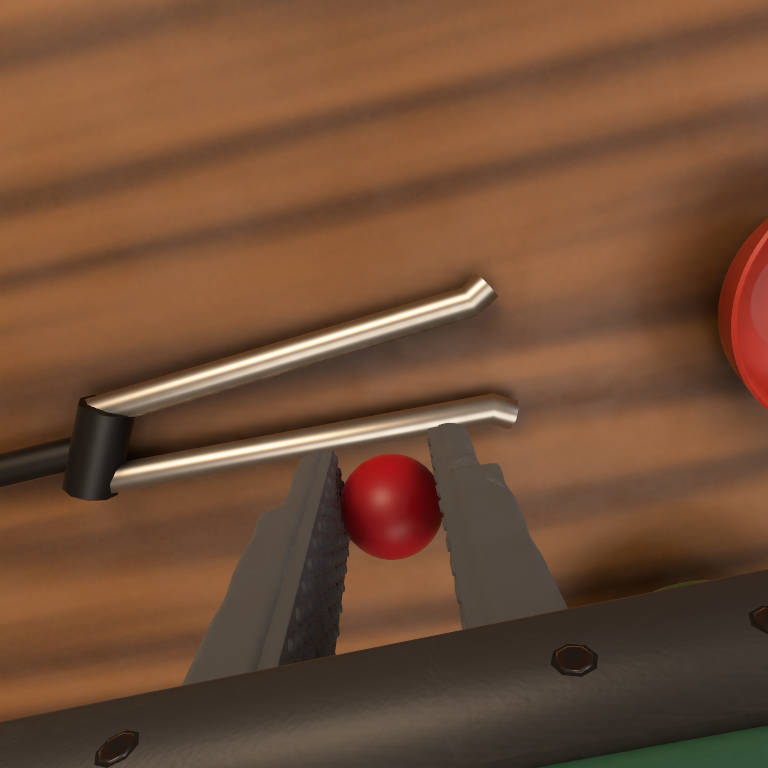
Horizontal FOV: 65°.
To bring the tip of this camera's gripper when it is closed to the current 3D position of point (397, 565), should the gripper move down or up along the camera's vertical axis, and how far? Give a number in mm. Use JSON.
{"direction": "down", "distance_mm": 75}

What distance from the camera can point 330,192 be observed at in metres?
0.29

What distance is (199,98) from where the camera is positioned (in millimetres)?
280

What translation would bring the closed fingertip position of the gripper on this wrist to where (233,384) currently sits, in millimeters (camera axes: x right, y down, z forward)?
(-76, -27, 112)

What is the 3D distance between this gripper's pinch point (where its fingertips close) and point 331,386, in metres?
0.14

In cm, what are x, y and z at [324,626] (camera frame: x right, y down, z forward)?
(-1.2, 4.9, 12.0)

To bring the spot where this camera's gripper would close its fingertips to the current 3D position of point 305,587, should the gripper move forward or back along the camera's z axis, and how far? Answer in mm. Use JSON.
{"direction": "back", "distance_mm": 70}

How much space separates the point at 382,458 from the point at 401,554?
26mm

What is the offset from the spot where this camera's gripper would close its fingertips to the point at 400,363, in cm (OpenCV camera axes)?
(0.7, -3.8, 12.7)

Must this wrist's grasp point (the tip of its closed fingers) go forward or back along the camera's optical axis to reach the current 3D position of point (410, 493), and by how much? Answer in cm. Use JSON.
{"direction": "back", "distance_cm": 2.5}

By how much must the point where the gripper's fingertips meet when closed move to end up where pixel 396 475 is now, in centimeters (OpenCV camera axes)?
(0.2, -0.3, -2.3)

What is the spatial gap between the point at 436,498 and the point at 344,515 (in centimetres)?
2.6

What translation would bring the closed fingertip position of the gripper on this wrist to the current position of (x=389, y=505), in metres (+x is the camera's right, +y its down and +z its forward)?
(0.000, 0.004, -0.027)

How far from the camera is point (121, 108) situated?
0.28 metres

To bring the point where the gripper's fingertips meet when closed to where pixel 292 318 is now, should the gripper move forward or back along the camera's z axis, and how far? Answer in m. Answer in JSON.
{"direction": "forward", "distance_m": 0.122}

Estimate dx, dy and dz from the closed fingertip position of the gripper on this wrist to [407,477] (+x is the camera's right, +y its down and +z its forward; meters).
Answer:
(0.005, -0.003, -0.023)

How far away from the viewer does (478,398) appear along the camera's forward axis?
305 millimetres

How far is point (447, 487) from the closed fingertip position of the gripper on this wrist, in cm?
4.9

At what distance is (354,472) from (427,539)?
27 mm

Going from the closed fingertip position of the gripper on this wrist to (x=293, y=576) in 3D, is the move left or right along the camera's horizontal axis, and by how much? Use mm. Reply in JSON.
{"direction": "left", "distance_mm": 19}
